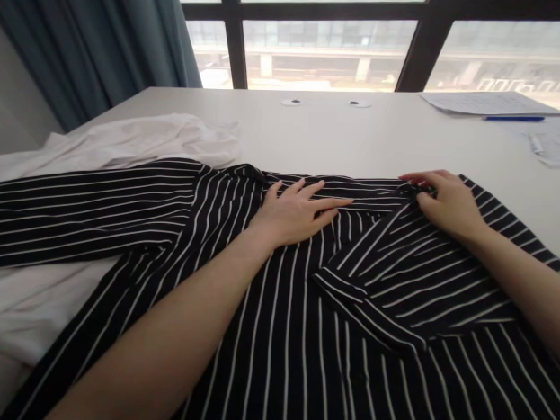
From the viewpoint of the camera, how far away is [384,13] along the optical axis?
0.983 meters

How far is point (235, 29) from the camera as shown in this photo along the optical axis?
101.7 cm

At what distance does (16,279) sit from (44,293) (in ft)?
0.095

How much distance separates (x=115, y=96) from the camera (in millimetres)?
1105

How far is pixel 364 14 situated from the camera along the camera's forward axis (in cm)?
98.9

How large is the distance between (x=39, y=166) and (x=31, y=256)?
171 millimetres

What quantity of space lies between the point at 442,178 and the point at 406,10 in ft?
3.852

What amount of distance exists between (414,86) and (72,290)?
4.826ft

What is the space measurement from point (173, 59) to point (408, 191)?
1.115 metres

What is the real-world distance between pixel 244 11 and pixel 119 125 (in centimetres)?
102.6

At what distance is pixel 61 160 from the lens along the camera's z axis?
0.356m

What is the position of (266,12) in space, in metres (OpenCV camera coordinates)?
(-0.052, -1.064, 0.978)

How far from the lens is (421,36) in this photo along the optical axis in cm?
101.3

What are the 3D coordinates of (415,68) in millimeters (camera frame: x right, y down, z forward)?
(586, -812, 1104)

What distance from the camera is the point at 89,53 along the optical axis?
0.953 meters

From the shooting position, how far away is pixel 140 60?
40.22 inches

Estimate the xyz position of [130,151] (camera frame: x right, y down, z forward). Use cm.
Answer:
(-21.6, -11.3, 38.9)

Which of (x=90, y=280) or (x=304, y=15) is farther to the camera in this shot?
(x=304, y=15)

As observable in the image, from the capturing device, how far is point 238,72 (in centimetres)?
118.8
